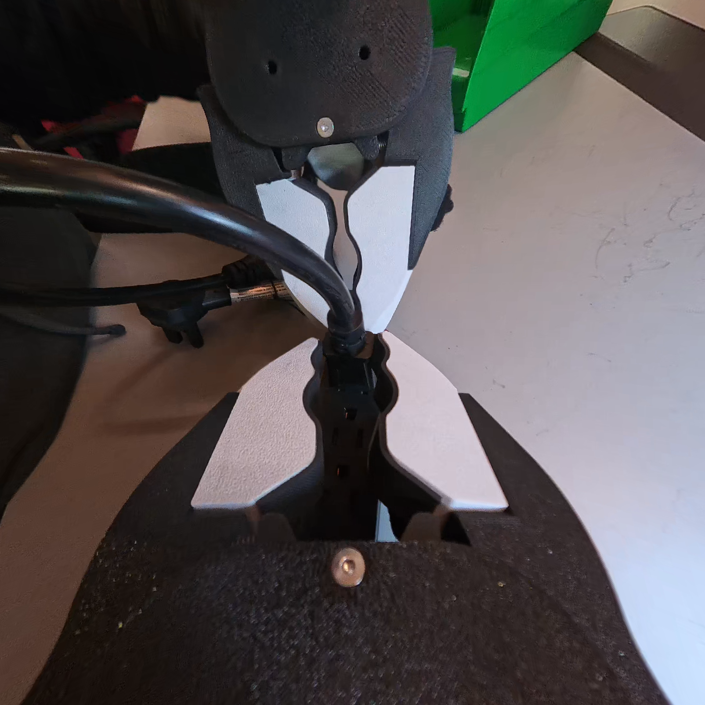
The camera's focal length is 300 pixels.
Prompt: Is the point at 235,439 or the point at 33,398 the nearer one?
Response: point at 235,439

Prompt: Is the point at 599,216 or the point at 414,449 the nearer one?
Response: point at 414,449

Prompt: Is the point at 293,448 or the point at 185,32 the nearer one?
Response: point at 293,448

